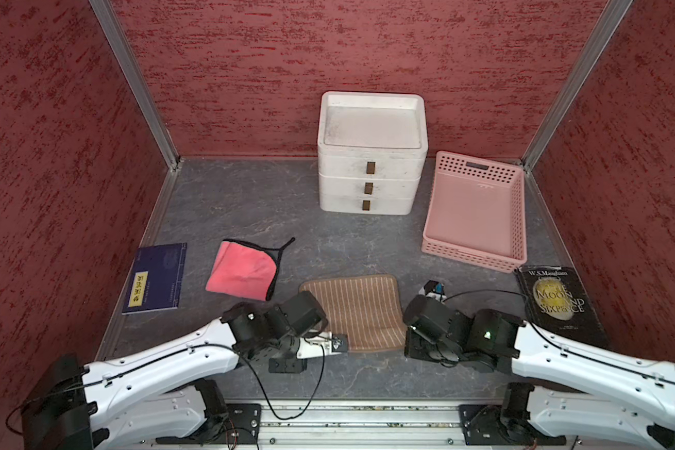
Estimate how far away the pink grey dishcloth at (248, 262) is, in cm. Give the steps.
True span ≈ 16.9 cm
Opposite edges: (218, 251), (277, 273)
Apparent span = √((277 − 218)² + (273 − 251)²) = 63 px
Focal length ≈ 370 px
Depth = focal length × true span ÷ apparent span = 370 × 16.9 ÷ 63 = 99.3 cm
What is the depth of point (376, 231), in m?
1.06
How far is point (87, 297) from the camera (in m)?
0.85
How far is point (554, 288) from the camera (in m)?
0.93
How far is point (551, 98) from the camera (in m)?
1.09
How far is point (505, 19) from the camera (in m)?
0.91
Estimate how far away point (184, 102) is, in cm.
110.4
